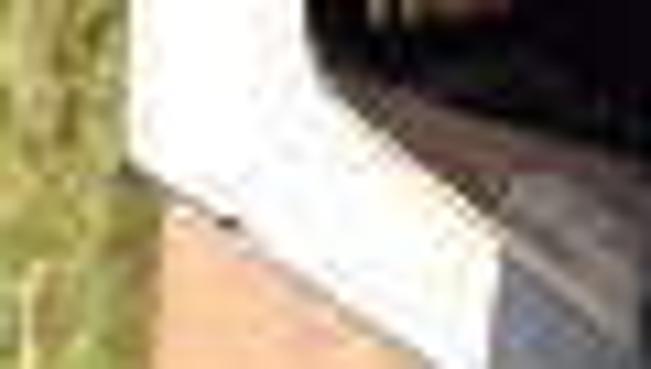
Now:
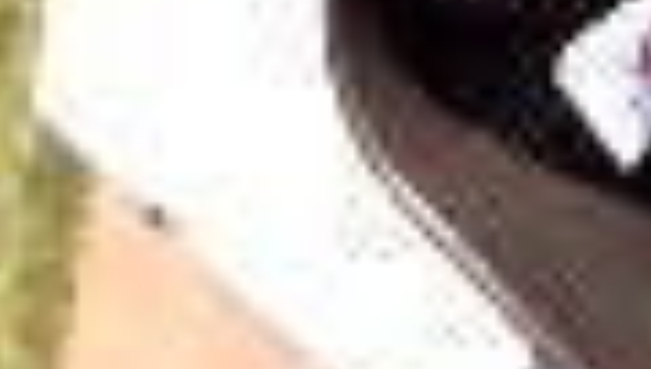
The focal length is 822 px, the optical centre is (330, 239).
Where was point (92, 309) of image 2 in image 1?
[174, 350]
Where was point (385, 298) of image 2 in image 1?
[398, 243]
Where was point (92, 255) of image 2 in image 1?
[170, 296]
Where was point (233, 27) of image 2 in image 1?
[272, 66]
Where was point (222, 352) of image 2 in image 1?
out of view
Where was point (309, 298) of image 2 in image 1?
[346, 255]
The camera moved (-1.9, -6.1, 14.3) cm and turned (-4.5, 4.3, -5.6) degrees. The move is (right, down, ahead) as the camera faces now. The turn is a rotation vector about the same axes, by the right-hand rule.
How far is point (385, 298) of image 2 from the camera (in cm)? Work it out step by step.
In image 1: (398, 243)
Lens distortion: small
Corrected for the turn = (398, 243) rotated by (4.5, -4.3, 5.6) degrees = (339, 182)
Parallax in y = 182 - 298 = -116 px
Pixels from centre = 182 - 239 = -57 px
Depth = (focal length * move down - pixels from centre * move ahead) / parallax = (822 * (-6.1) - (-57) * 14.3) / (-116) = (-5014.2 - (-815.1)) / (-116) = -4199.1 / (-116) = 36.2 cm
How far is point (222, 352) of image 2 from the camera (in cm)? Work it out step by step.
In image 1: out of view, so can't triangulate
Depth by eye: about 132.2 cm
